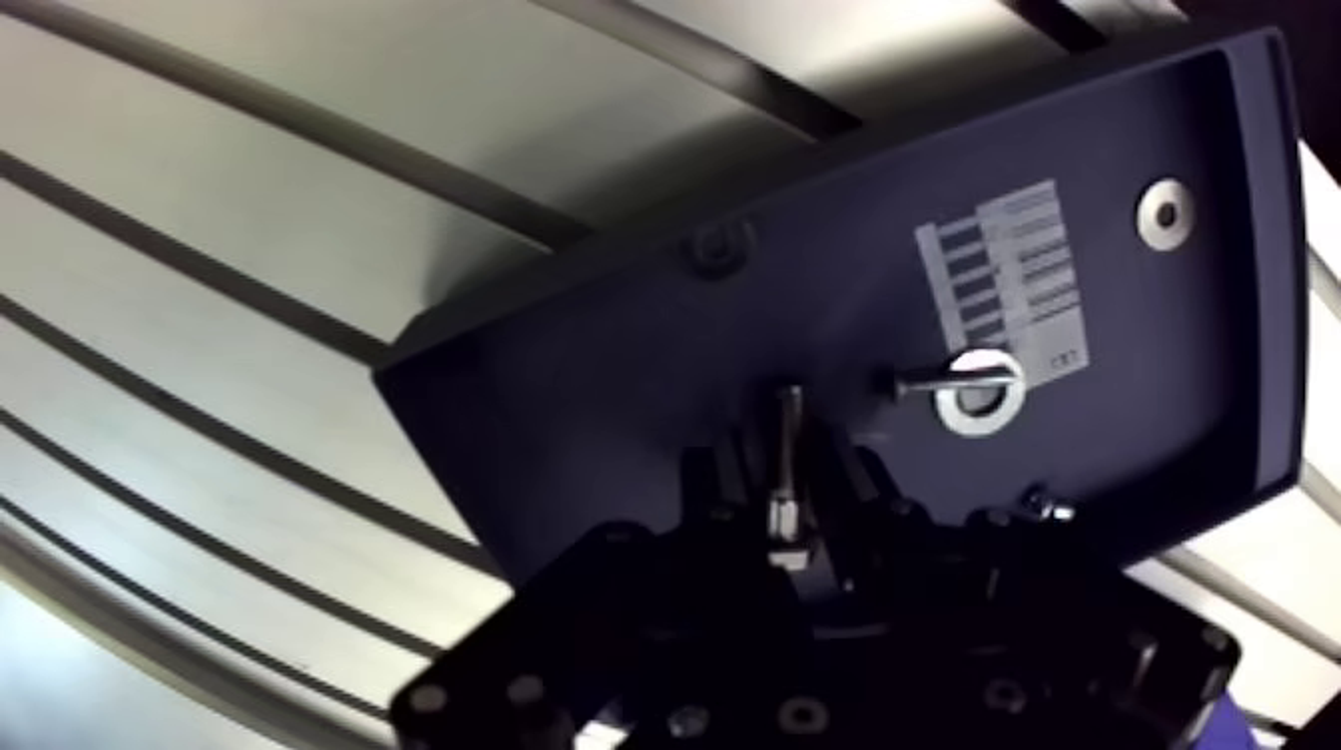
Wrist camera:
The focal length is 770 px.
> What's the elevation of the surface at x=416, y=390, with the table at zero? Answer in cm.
2.3
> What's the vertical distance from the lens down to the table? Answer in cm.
16.6
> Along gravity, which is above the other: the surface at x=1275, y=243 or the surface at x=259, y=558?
surface at x=1275, y=243
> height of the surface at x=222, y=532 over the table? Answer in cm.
0.0
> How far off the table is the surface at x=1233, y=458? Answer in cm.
1.7
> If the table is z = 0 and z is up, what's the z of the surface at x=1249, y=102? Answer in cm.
2.8
